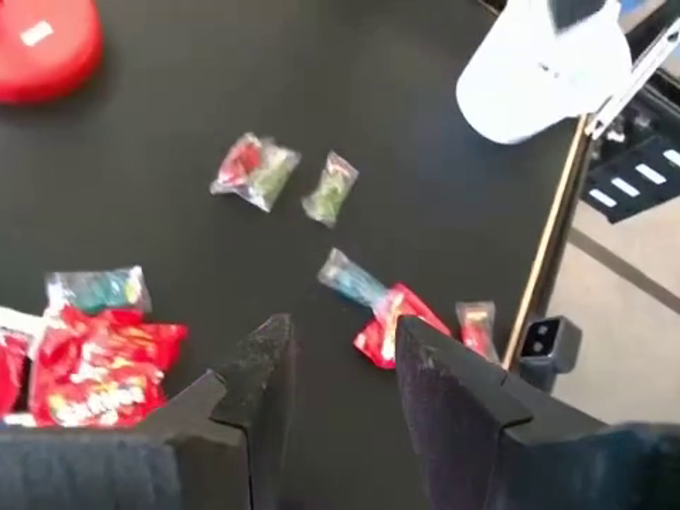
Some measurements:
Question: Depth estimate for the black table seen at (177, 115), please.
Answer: Its depth is about 0.429 meters.

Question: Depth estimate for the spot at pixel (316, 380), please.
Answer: Its depth is about 0.393 meters.

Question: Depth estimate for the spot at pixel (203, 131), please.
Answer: Its depth is about 0.432 meters.

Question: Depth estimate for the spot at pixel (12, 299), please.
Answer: Its depth is about 0.332 meters.

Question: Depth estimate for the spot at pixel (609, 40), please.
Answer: Its depth is about 0.493 meters.

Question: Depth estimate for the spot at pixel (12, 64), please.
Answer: Its depth is about 0.364 meters.

